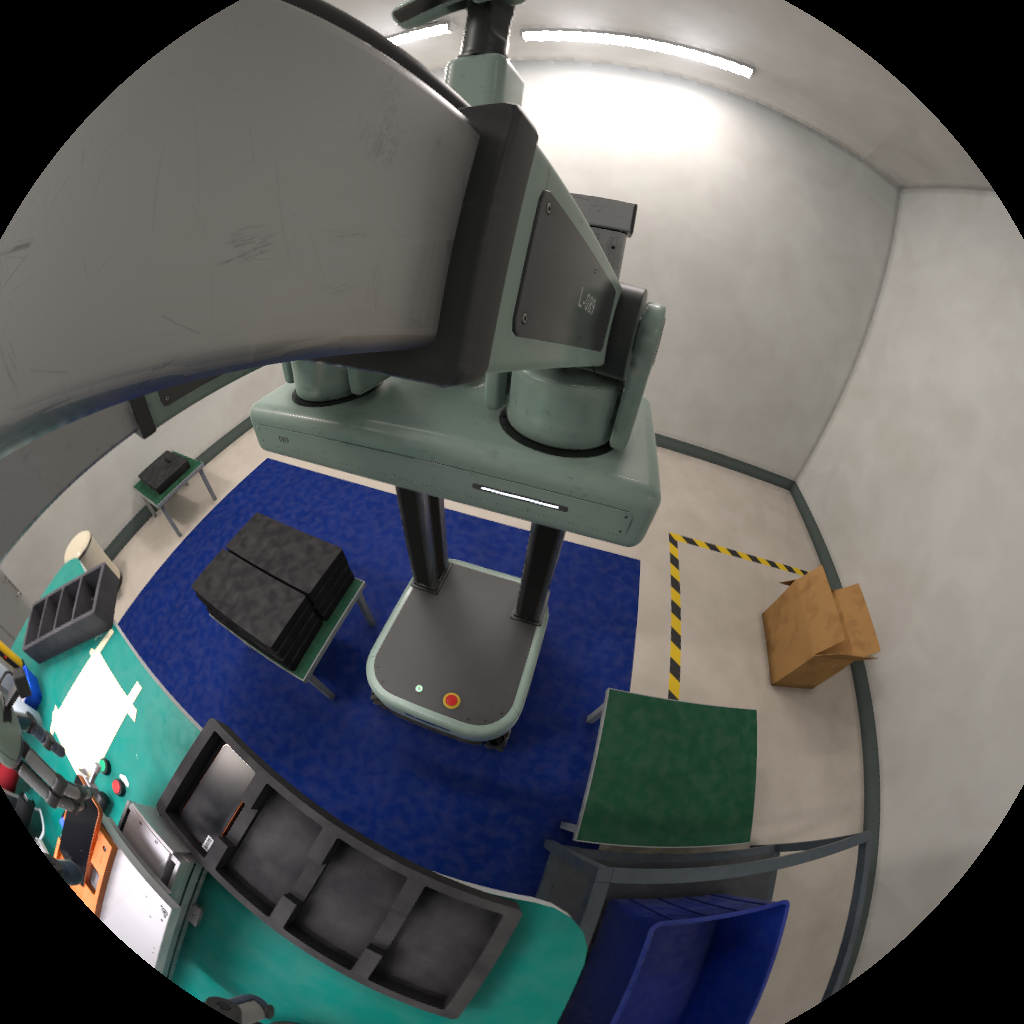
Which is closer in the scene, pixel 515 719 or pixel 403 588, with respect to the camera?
pixel 515 719

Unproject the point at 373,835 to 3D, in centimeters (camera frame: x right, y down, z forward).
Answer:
(-43.1, 100.7, 69.3)

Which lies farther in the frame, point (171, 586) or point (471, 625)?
point (171, 586)

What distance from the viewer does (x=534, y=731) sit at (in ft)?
3.372

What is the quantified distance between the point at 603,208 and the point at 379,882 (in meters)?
0.887

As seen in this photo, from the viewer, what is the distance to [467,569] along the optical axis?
1194mm

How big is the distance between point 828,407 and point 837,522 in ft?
2.844

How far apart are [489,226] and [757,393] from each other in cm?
264.7

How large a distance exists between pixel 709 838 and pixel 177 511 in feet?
9.919

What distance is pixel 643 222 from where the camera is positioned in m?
1.475

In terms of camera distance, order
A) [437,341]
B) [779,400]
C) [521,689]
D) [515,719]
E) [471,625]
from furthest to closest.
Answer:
[779,400] > [471,625] > [521,689] > [515,719] > [437,341]

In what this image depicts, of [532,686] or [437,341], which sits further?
[532,686]

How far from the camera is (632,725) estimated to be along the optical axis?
811mm

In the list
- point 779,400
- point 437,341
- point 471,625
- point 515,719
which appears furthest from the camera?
point 779,400

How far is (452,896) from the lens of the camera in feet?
0.647

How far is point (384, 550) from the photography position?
154.0cm

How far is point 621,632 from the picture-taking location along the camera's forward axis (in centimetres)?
133.6

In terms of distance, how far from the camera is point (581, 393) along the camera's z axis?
1.053 ft

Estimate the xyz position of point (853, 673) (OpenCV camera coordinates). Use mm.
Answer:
(1857, 878, 1096)

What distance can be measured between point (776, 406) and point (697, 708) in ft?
7.168

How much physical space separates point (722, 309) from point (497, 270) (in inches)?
94.73

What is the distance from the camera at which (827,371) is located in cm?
159.4

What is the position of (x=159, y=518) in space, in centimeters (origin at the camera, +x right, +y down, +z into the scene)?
(-232.9, 4.3, 146.8)
